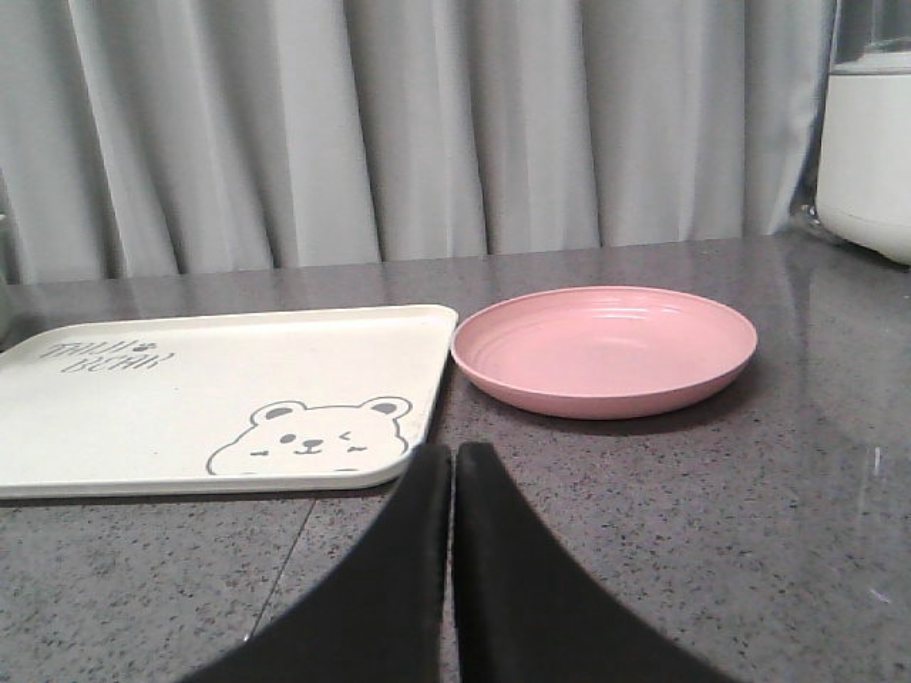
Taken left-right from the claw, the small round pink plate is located 9.4cm to the right.
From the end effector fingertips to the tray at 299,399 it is 37.1cm.
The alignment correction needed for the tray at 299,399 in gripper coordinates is 10.1cm to the left and 15.0cm down.
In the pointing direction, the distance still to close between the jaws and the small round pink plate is 35.8cm.
